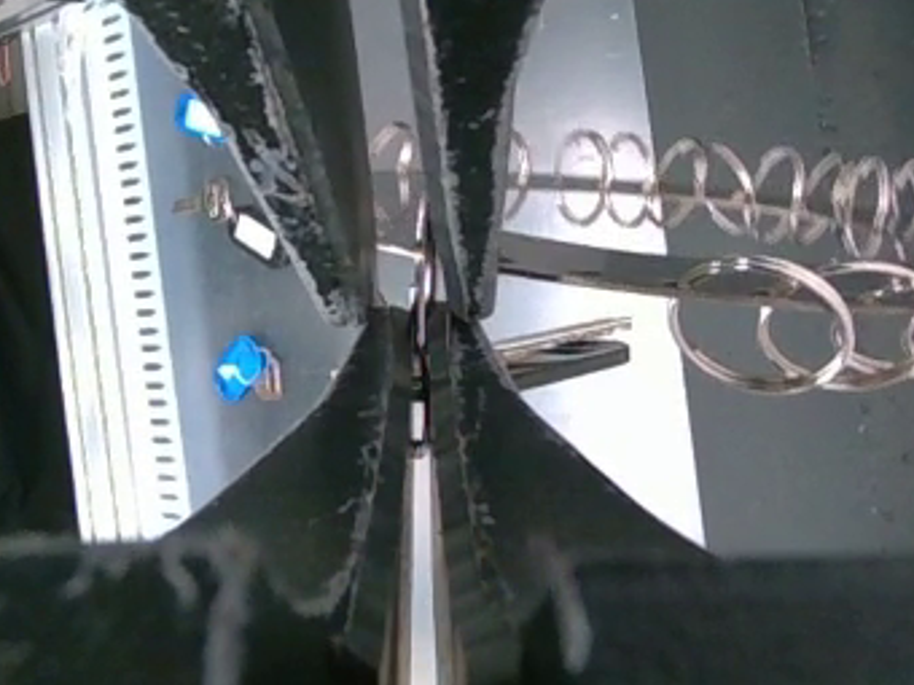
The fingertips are 11 inches off the table.
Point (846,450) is 0 inches above the table.
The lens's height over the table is 15 inches.
